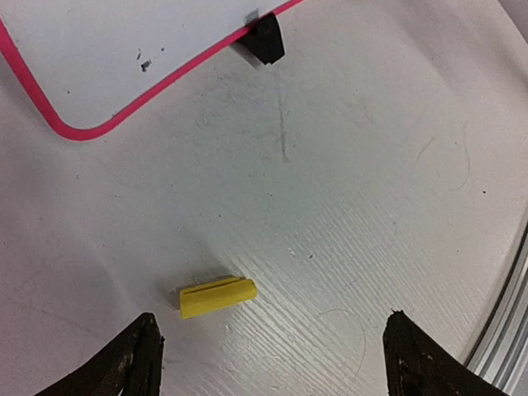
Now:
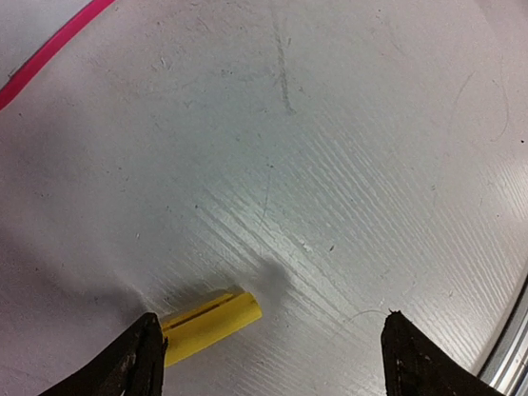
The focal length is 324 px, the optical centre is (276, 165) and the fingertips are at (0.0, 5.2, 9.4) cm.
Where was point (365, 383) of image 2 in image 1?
[336, 371]
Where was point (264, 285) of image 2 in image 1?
[261, 275]
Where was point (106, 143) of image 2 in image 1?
[164, 168]
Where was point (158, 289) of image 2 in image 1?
[185, 267]
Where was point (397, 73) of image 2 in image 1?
[367, 137]
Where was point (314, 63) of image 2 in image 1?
[305, 128]
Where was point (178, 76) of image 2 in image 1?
[213, 131]
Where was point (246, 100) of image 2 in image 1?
[257, 150]
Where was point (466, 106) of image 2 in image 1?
[427, 162]
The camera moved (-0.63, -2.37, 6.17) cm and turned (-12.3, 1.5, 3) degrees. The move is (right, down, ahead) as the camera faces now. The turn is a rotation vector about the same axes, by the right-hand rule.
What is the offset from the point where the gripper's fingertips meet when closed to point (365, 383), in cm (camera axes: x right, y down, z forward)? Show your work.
Match in image 1: (336, 371)
Lens distortion: large, but it has little effect on this depth
Corrected for the turn = (336, 371) rotated by (12.3, -1.5, -3) degrees = (330, 281)
Disparity in y = 281 - 383 = -102 px
Pixels from centre = 281 - 165 = 116 px
Depth = (focal length × move down - pixels from centre × move ahead) / disparity = (324 × (-2.37) - 116 × 6.17) / (-102) = (-767.88 - 715.72) / (-102) = -1483.6 / (-102) = 14.5 cm
Right of the camera ≈ 4.9 cm
Down from the camera ≈ 11.9 cm
Offset = (right, down, depth) - fingertips = (4.9, 11.9, 14.5) - (0.0, 5.2, 9.4) = (4.9, 6.7, 5.1) cm
Would the fingertips close on that exact spot? no
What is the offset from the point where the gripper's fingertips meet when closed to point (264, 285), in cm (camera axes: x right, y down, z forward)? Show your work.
Match in image 1: (261, 275)
Lens distortion: small
Corrected for the turn = (261, 275) rotated by (12.3, -1.5, -3) degrees = (257, 203)
Disparity in y = 203 - 285 = -82 px
Pixels from centre = 203 - 165 = 38 px
Depth = (focal length × move down - pixels from centre × move ahead) / disparity = (324 × (-2.37) - 38 × 6.17) / (-82) = (-767.88 - 234.46) / (-82) = -1002.34 / (-82) = 12.2 cm
Right of the camera ≈ -0.4 cm
Down from the camera ≈ 4.7 cm
Offset = (right, down, depth) - fingertips = (-0.4, 4.7, 12.2) - (0.0, 5.2, 9.4) = (-0.4, -0.5, 2.8) cm
Would the fingertips close on that exact spot? no
